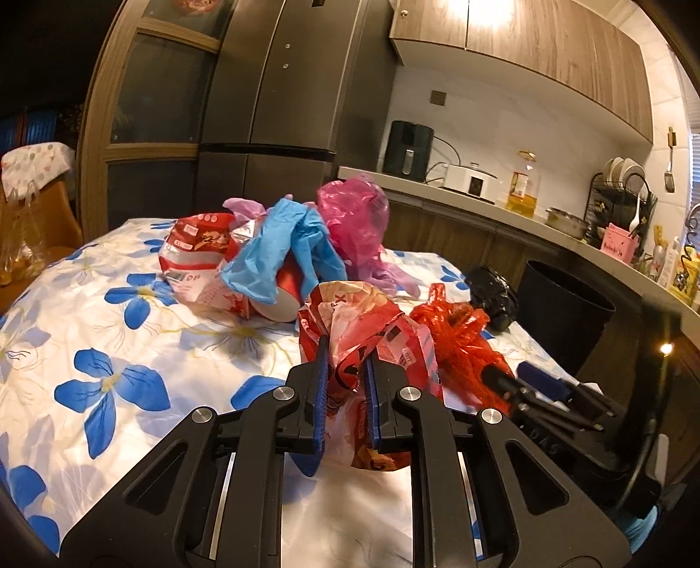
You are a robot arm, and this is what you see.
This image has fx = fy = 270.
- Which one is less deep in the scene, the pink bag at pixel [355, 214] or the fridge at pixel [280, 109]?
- The pink bag
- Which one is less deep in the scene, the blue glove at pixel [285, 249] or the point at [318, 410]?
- The point at [318, 410]
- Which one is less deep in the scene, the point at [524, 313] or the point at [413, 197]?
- The point at [524, 313]
